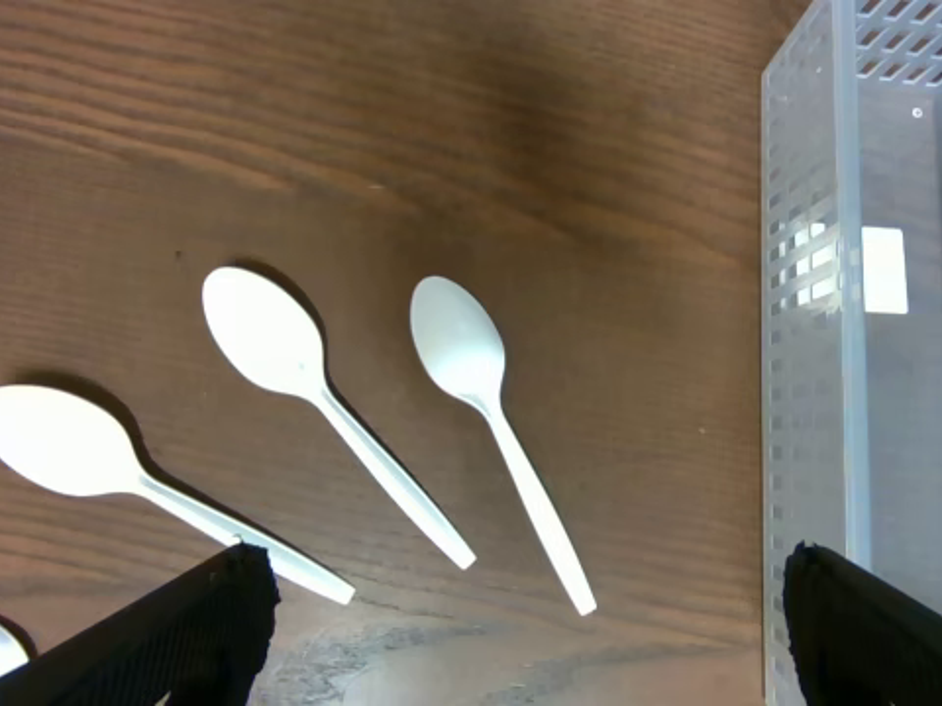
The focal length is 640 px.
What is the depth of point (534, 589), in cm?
28.8
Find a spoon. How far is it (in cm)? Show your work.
Position in the image: (454, 330)
Endpoints: (426, 278), (591, 610)
Apparent size = sqrt((591 - 426)**2 + (610 - 278)**2) = 371 px
Real size ~ 17.1 cm
Distance from the camera = focal length * real size / apparent size = 640 * 17.1 / 371 = 29.5 cm
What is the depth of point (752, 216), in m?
0.327
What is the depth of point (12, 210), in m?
0.282
